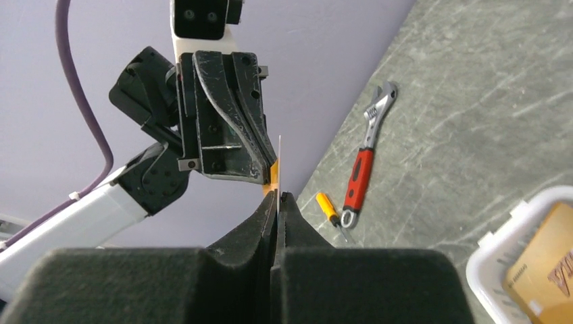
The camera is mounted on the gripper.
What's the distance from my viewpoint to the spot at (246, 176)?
The spot at (246, 176) sits about 20.0 cm away.
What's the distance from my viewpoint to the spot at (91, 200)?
Maybe 31.2 cm.
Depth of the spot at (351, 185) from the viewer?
Looks like 48.1 cm.
